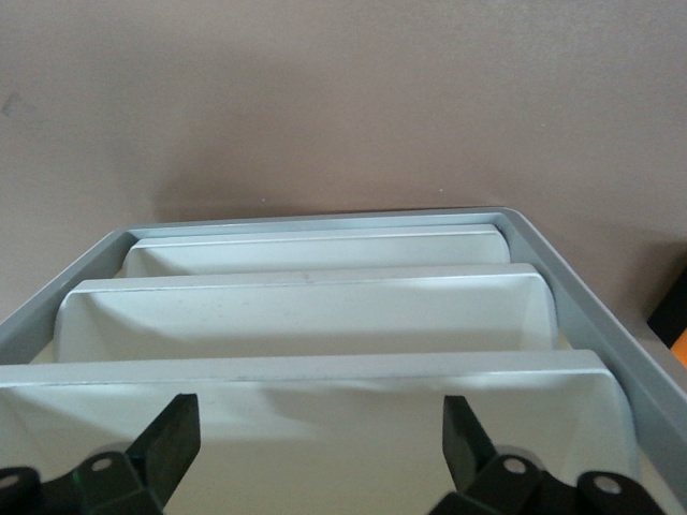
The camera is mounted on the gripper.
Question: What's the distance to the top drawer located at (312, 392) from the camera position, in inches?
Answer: around 6.3 in

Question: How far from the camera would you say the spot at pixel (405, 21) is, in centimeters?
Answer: around 23.7 cm

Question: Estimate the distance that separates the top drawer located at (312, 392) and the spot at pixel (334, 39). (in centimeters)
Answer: around 20.0 cm

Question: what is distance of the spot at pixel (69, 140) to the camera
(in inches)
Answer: around 11.2 in

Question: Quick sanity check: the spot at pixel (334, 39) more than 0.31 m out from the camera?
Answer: nope

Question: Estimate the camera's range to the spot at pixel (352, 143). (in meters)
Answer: around 0.273 m

